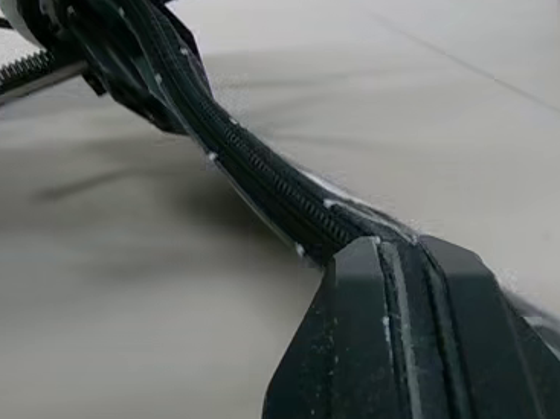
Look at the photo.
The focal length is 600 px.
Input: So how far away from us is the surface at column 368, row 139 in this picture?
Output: 0.330 m
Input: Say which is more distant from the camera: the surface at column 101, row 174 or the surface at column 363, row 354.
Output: The surface at column 101, row 174
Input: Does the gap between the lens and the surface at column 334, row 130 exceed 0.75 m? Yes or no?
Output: No
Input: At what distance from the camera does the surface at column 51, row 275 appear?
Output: 0.238 m
